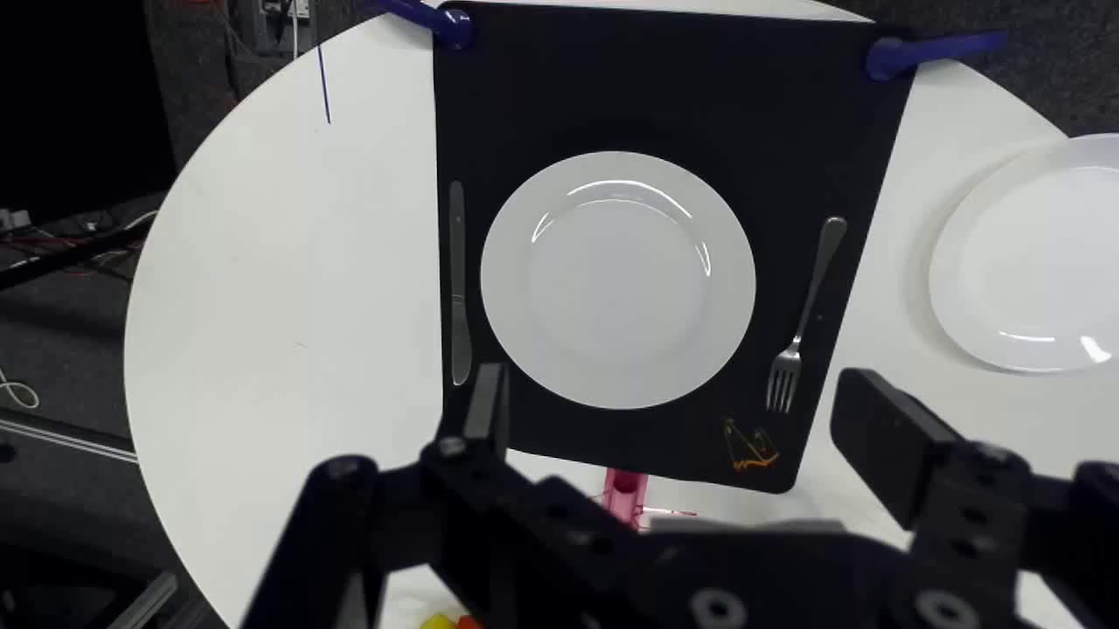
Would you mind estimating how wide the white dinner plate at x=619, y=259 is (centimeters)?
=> Approximately 23.7 centimeters
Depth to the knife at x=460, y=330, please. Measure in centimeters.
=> Approximately 59.7 centimeters
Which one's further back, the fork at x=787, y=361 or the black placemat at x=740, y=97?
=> The fork
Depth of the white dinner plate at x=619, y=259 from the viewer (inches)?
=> Approximately 20.7 inches
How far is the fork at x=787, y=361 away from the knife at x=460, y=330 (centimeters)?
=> Approximately 31.0 centimeters
